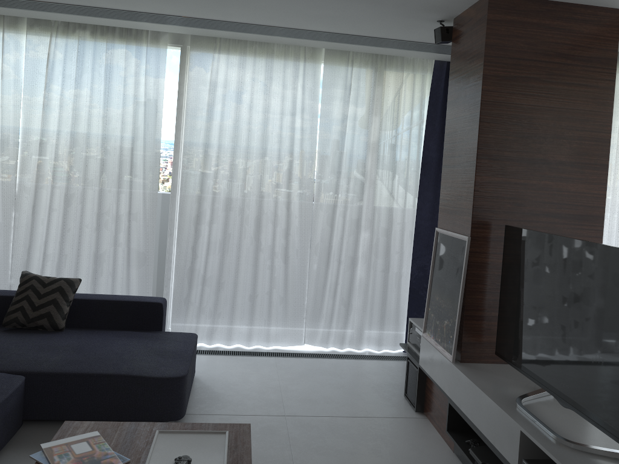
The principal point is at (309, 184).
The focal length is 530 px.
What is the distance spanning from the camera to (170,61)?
178 inches

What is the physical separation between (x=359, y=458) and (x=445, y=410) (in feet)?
2.01

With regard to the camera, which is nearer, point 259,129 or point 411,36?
point 411,36

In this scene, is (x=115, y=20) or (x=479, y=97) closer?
(x=479, y=97)

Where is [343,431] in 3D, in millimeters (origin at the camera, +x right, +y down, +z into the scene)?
(196, 1446, 3121)

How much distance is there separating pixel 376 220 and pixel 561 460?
2.78 metres

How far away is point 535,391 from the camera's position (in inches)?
100

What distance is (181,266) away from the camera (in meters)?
4.43

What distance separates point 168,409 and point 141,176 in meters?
2.04

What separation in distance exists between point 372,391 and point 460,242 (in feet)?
4.55

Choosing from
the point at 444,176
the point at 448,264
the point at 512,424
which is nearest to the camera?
the point at 512,424

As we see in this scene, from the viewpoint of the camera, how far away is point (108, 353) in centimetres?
321

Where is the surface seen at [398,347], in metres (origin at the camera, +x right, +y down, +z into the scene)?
(0.78, 1.43, 4.69)

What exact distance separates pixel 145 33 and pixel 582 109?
3.30m

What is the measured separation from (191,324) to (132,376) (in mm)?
1481

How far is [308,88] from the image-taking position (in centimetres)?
453

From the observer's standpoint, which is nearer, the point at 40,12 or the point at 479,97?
the point at 479,97

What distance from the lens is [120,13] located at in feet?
12.6

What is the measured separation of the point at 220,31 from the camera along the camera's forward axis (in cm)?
417

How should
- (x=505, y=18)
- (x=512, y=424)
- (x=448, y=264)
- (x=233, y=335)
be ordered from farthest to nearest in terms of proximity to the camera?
(x=233, y=335), (x=448, y=264), (x=505, y=18), (x=512, y=424)

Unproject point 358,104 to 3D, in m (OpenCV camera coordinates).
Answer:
(0.42, -0.68, 4.57)

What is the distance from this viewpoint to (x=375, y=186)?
4590 mm

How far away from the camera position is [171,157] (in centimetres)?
454
